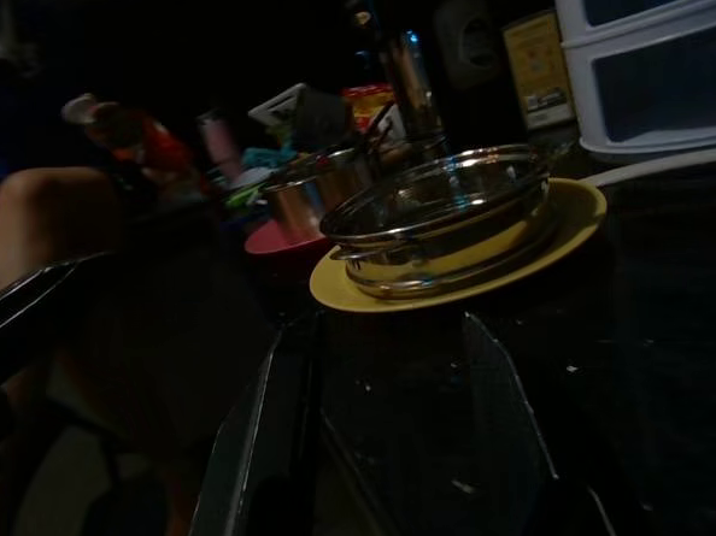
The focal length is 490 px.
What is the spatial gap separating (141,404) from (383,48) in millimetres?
713

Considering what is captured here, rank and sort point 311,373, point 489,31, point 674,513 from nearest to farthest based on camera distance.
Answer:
point 311,373, point 674,513, point 489,31

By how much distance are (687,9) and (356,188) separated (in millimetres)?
311

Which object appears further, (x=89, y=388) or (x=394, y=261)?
(x=89, y=388)

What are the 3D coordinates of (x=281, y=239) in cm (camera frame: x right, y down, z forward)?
(-9.3, -3.6, 58.5)

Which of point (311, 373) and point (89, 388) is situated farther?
point (89, 388)

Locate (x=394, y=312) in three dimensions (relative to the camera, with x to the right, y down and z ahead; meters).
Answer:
(0.021, 0.025, 0.286)

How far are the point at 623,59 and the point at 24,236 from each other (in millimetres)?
736

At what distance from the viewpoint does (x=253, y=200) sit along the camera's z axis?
938mm

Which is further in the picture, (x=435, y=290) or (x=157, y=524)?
(x=157, y=524)

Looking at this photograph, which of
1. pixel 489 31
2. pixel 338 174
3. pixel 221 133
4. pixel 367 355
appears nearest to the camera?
pixel 367 355

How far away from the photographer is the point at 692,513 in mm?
135

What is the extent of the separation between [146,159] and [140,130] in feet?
0.30

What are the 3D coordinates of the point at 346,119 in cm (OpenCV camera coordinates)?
(-2.6, -32.3, 104.5)

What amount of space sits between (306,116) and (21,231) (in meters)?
0.58

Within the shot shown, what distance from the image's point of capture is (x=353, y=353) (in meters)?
0.28

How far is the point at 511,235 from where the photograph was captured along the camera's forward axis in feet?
0.95

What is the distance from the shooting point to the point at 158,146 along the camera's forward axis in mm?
1216

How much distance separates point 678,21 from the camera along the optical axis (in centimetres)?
34.2

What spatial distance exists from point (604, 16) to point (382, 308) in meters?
0.32

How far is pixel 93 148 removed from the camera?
100.3 cm

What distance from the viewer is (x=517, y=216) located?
29.1cm

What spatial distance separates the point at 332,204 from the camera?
51.1 cm
